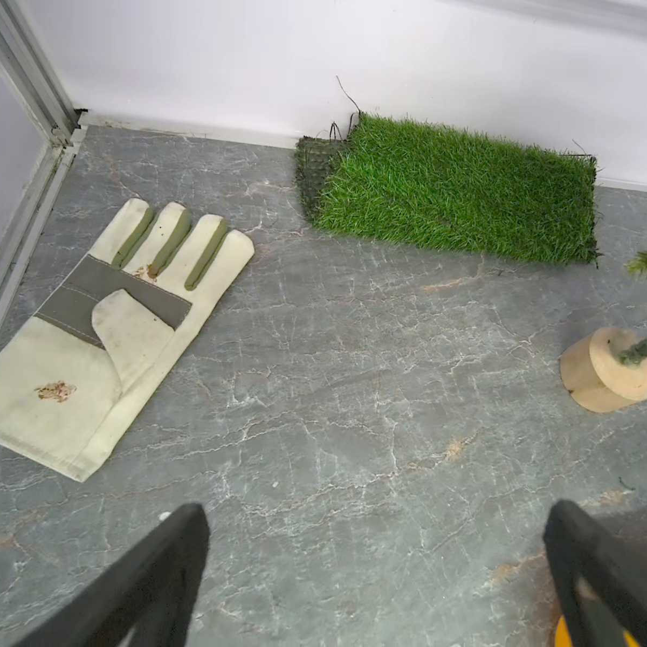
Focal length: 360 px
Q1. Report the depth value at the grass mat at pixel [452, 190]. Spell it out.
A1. Four hundred forty-seven millimetres.

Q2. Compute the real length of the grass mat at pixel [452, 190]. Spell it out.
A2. Three hundred eighty-five millimetres.

